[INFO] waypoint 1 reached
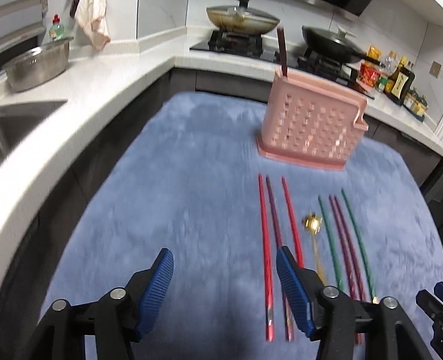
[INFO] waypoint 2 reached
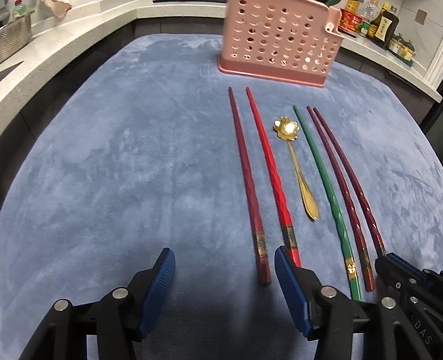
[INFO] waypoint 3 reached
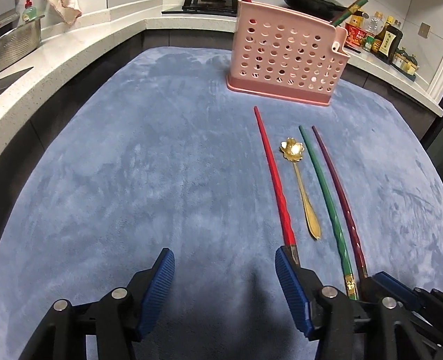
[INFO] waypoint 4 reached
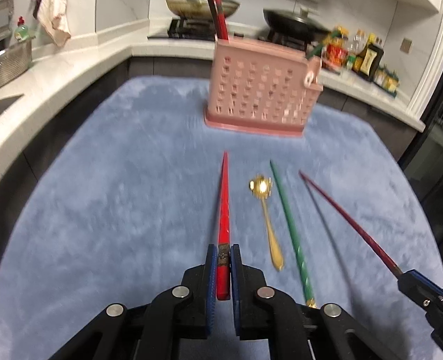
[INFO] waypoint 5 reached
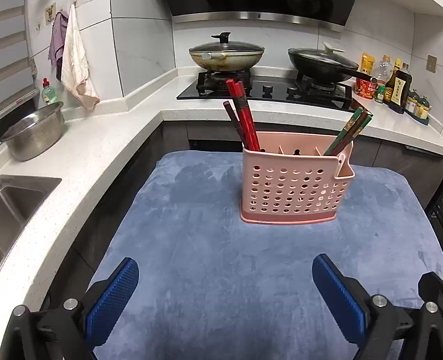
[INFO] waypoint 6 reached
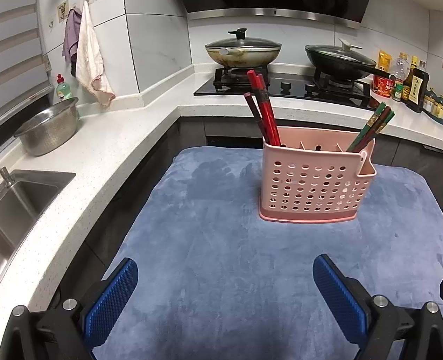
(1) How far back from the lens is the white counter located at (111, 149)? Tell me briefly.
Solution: I'd estimate 478 mm.
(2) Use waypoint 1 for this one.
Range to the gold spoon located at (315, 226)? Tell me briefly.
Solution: I'd say 269 mm.
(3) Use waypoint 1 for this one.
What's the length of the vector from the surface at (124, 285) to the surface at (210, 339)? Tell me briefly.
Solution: About 108 mm, straight-line.
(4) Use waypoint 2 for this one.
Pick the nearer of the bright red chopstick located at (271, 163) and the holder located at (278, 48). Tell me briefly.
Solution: It looks like the bright red chopstick is nearer.
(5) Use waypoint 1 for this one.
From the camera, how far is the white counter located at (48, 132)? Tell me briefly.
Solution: Maybe 265 mm.
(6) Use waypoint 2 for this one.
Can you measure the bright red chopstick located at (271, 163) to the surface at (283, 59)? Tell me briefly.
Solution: Around 193 mm.
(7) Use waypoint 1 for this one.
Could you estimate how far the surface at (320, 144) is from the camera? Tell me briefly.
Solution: I'd say 341 mm.
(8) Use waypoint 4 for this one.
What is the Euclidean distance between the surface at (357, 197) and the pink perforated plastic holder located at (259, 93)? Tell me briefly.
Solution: 225 mm or so.
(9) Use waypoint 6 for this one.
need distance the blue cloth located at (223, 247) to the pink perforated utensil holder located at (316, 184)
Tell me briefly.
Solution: Looks like 170 mm.
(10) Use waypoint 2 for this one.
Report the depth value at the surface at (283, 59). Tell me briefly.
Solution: About 279 mm.
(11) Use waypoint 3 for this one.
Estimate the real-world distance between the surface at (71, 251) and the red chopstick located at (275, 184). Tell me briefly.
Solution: Roughly 200 mm.
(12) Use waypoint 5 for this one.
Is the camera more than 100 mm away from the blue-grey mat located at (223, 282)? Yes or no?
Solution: yes
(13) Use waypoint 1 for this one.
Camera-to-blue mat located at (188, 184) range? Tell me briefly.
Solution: That's 309 mm.
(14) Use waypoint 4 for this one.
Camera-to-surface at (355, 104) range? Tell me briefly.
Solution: 697 mm from the camera.
